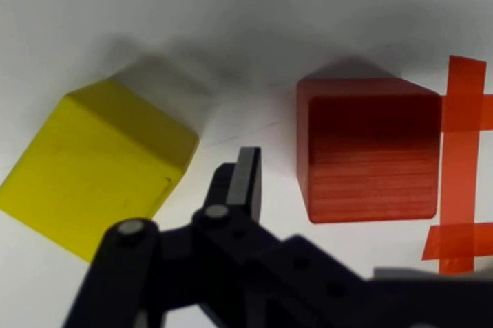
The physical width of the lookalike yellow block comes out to 5 centimetres.
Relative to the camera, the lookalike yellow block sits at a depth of 17 centimetres.
